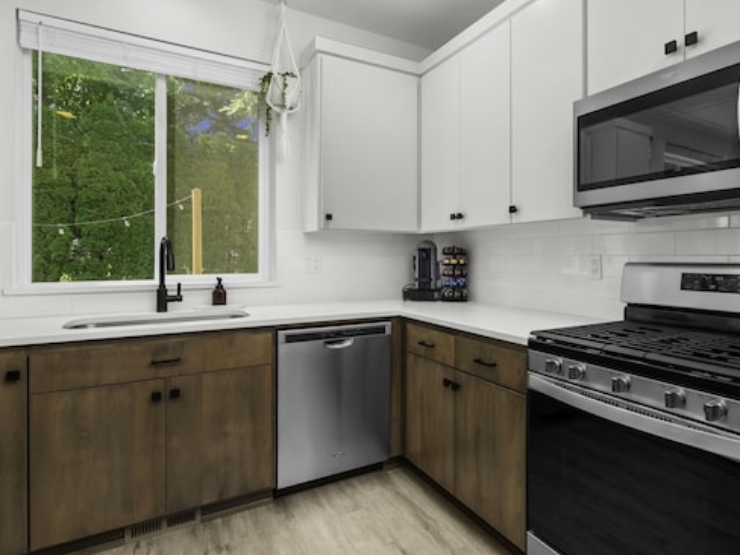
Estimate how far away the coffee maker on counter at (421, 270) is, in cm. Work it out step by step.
Edges: (423, 240), (422, 301)
Real span ~ 39.4 cm
Span in pixels = sqrt((423 - 422)**2 + (301 - 240)**2) = 61 px
Focal length ~ 480 px
Depth = focal length * real span / span in pixels = 480 * 39.4 / 61 = 310.0 cm
